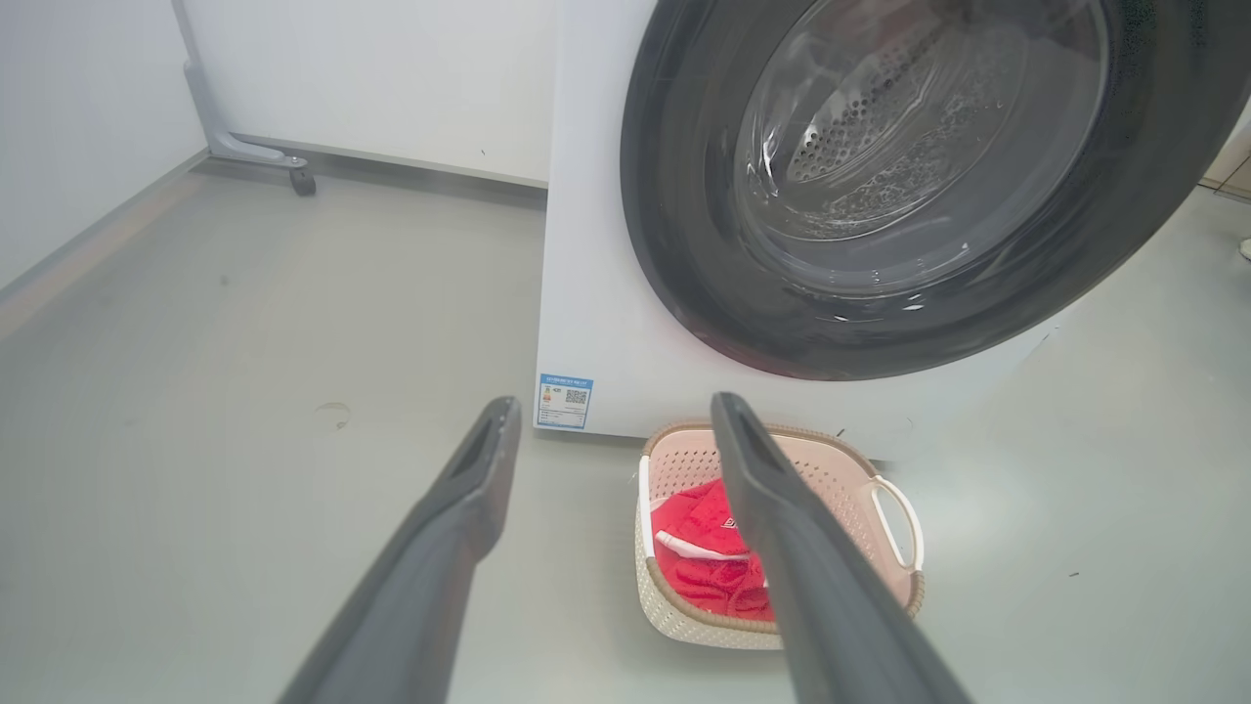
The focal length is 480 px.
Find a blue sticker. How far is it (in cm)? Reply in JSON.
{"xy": [562, 389], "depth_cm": 64.1}
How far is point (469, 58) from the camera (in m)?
0.930
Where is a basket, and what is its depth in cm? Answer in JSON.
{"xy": [679, 465], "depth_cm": 63.6}
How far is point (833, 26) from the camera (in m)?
0.355
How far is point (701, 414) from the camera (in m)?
0.675
